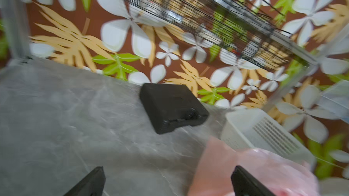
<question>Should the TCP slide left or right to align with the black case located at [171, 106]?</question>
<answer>right</answer>
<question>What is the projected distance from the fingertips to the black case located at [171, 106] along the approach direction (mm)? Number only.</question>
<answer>322</answer>
